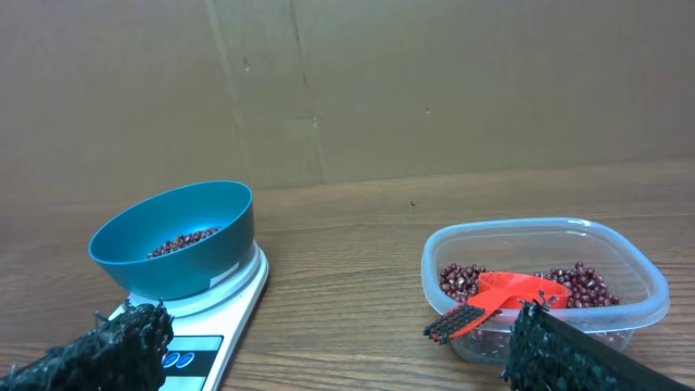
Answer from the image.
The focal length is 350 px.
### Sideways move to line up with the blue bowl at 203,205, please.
18.5 centimetres left.

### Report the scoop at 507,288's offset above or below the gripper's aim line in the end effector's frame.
You'd move 10.5 centimetres down.

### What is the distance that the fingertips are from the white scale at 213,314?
Something like 29.3 centimetres.

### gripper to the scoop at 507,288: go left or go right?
Right.

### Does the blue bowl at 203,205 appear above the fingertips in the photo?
Yes.

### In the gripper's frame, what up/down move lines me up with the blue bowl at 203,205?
Shift 13.2 centimetres down.

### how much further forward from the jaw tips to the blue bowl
It's 33.4 centimetres.

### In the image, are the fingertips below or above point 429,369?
In the image, the fingertips are above point 429,369.

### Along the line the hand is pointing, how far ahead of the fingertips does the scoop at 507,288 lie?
About 14.2 centimetres, forward only.

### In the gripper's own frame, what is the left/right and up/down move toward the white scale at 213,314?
Go 13.0 centimetres left and 18.0 centimetres down.

